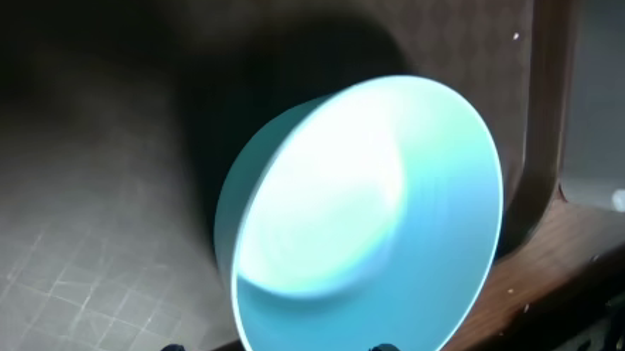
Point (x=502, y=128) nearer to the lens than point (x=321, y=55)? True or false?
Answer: false
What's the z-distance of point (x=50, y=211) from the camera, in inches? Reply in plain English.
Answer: It's 5.6 in away.
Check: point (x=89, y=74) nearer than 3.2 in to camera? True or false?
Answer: false
